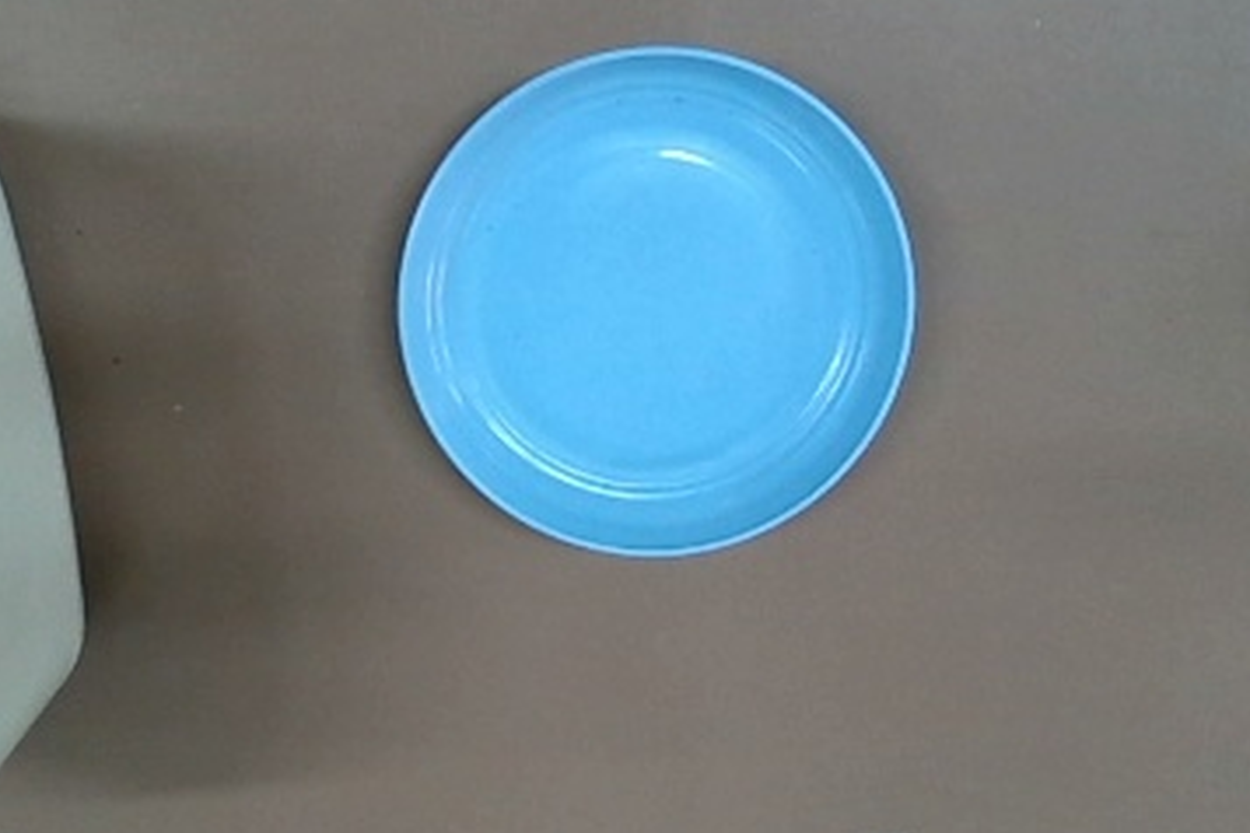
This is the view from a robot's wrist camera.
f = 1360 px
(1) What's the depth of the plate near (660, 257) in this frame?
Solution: 21.0 inches
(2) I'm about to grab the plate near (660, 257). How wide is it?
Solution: 7.8 inches
